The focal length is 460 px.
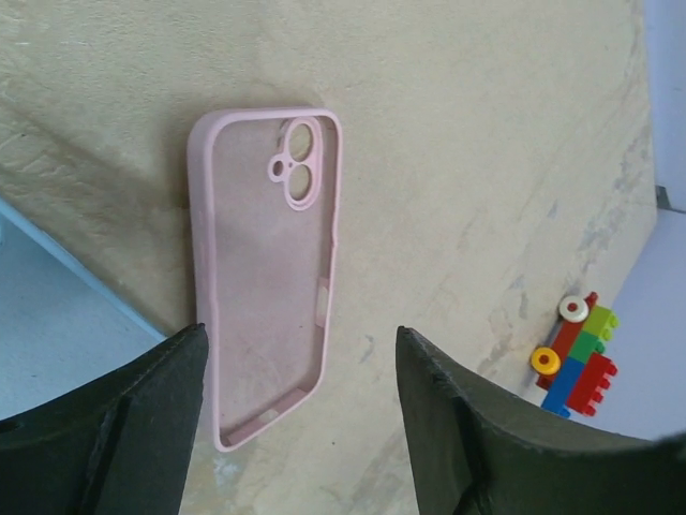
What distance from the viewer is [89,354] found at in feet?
0.550

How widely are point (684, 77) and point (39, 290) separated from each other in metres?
0.596

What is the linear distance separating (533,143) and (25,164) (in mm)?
325

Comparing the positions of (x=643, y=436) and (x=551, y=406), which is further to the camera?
(x=643, y=436)

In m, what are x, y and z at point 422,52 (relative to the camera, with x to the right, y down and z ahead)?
(0.041, -0.105, 0.238)

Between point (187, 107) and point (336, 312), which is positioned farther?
point (336, 312)

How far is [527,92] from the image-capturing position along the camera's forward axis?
321mm

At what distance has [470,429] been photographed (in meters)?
0.077

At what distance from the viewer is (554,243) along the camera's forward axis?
1.455 feet

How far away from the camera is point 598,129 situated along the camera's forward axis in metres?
0.424

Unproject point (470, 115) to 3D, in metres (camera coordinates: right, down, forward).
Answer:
(0.077, -0.087, 0.284)

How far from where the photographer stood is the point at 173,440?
11.1 centimetres

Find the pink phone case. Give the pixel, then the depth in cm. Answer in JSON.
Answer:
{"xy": [267, 268], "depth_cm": 21.5}

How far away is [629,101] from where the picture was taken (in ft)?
1.482

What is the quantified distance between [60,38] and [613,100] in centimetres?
44.7

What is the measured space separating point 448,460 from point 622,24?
43.0cm

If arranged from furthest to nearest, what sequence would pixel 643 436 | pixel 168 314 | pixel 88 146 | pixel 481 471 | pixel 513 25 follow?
1. pixel 643 436
2. pixel 513 25
3. pixel 168 314
4. pixel 88 146
5. pixel 481 471

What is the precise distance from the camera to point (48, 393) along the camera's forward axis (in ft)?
0.531
